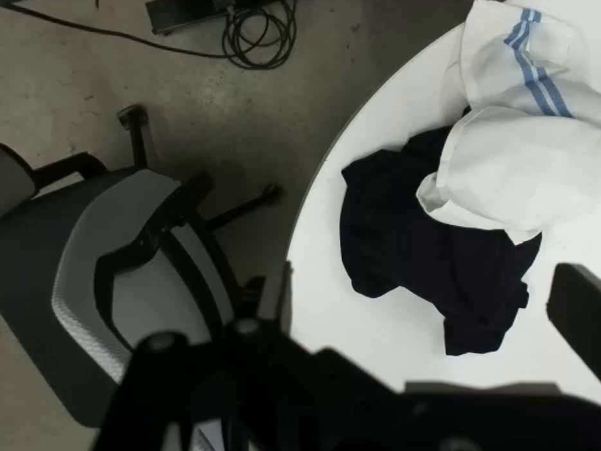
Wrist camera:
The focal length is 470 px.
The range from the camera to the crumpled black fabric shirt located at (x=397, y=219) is 2 feet.
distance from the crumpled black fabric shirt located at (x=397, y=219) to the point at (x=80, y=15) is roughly 3 feet
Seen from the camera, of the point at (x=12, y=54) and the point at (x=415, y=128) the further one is the point at (x=12, y=54).
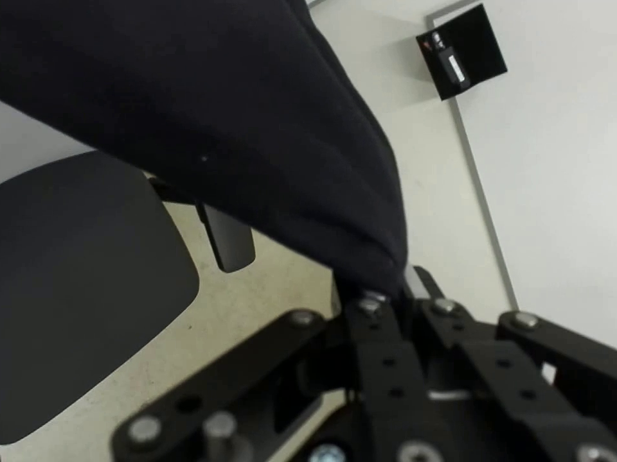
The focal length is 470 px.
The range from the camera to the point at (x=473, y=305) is 6 feet.
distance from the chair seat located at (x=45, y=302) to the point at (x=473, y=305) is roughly 5 feet
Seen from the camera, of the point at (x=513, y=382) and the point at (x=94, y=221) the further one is the point at (x=94, y=221).
